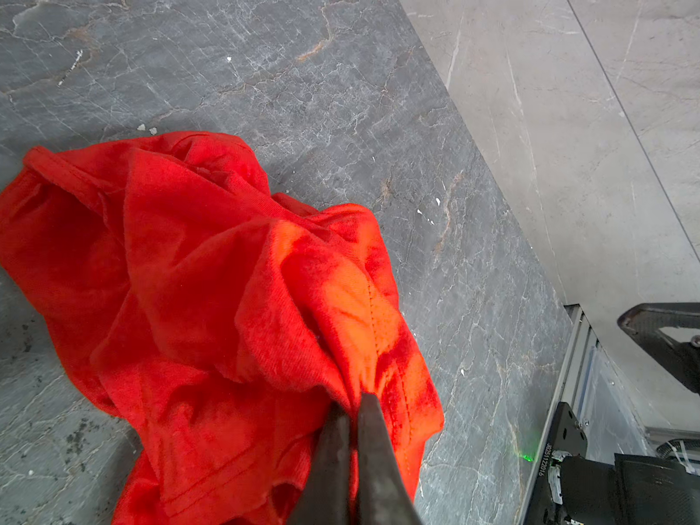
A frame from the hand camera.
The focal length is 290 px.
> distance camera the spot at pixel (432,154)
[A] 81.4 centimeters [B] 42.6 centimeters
B
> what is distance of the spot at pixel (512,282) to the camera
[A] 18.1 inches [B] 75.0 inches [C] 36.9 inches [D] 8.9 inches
A
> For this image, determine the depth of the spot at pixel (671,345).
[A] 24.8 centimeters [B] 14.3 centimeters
B
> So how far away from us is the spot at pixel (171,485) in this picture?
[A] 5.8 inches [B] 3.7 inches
A
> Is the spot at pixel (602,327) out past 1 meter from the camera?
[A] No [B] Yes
A
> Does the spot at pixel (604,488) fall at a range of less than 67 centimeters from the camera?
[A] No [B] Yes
B
